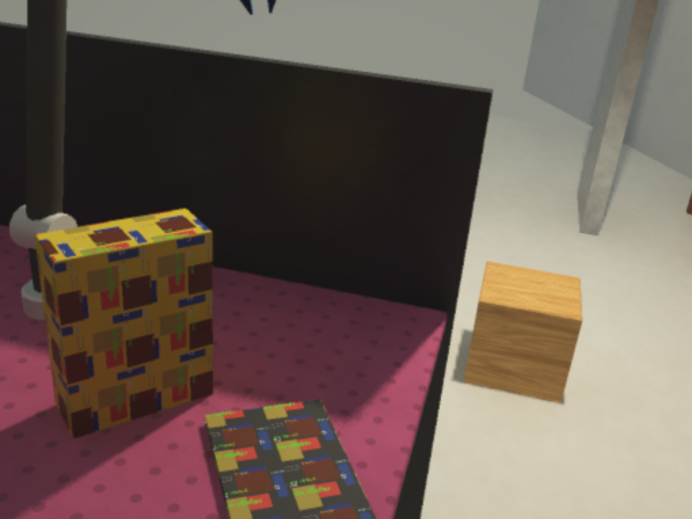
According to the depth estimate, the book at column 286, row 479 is 720 mm from the camera.
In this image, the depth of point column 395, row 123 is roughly 974 mm.
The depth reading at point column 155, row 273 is 735 mm.
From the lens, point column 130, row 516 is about 676 mm away.
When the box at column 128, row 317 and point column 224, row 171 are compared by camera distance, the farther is point column 224, row 171.
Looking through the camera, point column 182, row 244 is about 739 mm away.
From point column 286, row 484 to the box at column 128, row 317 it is 227 mm.
